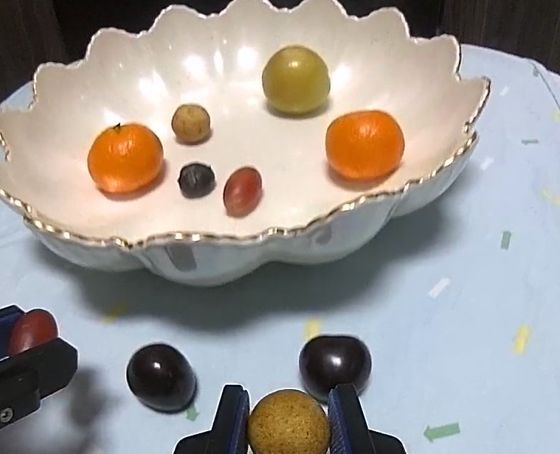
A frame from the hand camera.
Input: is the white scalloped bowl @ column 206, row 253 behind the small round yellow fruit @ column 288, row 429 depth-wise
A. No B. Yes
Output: B
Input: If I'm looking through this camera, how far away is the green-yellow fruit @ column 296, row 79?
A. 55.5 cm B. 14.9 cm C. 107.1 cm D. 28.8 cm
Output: D
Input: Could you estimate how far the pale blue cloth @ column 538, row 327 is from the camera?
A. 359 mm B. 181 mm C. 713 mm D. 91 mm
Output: B
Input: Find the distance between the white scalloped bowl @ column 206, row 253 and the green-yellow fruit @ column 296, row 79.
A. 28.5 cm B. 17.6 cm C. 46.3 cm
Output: B
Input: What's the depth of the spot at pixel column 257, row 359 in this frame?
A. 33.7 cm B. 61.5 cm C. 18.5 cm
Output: C
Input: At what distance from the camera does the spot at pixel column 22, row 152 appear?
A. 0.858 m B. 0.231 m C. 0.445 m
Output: B
